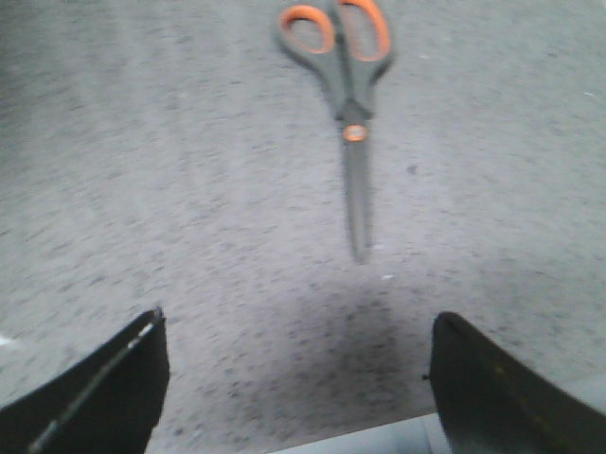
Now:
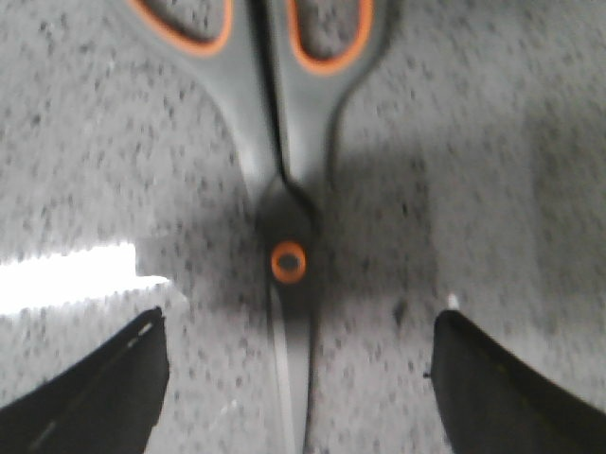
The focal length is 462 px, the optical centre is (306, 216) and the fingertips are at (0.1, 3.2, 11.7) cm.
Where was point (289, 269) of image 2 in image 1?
[355, 135]
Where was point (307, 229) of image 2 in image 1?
[364, 121]
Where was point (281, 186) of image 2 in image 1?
[352, 102]
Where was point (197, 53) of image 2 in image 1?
[314, 52]
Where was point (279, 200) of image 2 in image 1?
[351, 108]
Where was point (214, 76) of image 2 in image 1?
[321, 61]
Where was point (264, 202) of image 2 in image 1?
[344, 109]
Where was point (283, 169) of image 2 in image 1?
[353, 97]
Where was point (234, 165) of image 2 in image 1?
[328, 102]
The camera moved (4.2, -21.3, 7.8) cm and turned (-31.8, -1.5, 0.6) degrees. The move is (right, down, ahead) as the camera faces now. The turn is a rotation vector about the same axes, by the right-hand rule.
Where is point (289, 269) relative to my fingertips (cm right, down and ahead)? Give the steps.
In image 1: (355, 135)
Lens distortion: small
Without the rotation = (355, 135) rotated by (31.8, 1.5, -0.6) degrees = (383, -198)
Parallax in y = -198 - 269 = -467 px
Pixels from centre = -198 - 216 = -414 px
Depth = (focal length × move down - pixels from centre × move ahead) / parallax = (462 × (-21.3) - (-414) × 7.8) / (-467) = (-9840.6 - (-3229.2)) / (-467) = -6611.4 / (-467) = 14.2 cm
Right of the camera = (x - centre x) × depth / focal length = (289 - 306) × 14.2 / 462 = -0.5 cm
Down from the camera = (y - centre y) × depth / focal length = (269 - 216) × 14.2 / 462 = 1.6 cm
Offset = (right, down, depth) - fingertips = (-0.5, 1.6, 14.2) - (0.1, 3.2, 11.7) = (-0.6, -1.6, 2.5) cm
Between the fingers? no
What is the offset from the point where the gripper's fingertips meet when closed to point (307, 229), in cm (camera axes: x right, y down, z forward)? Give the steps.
In image 1: (364, 121)
Lens distortion: small
Without the rotation = (364, 121) rotated by (31.8, 1.5, -0.6) degrees = (396, -224)
Parallax in y = -224 - 229 = -453 px
Pixels from centre = -224 - 216 = -440 px
Depth = (focal length × move down - pixels from centre × move ahead) / parallax = (462 × (-21.3) - (-440) × 7.8) / (-453) = (-9840.6 - (-3432)) / (-453) = -6408.6 / (-453) = 14.1 cm
Right of the camera = (x - centre x) × depth / focal length = (307 - 306) × 14.1 / 462 = 0.0 cm
Down from the camera = (y - centre y) × depth / focal length = (229 - 216) × 14.1 / 462 = 0.4 cm
Offset = (right, down, depth) - fingertips = (0.0, 0.4, 14.1) - (0.1, 3.2, 11.7) = (-0.1, -2.8, 2.4) cm
Between the fingers? no
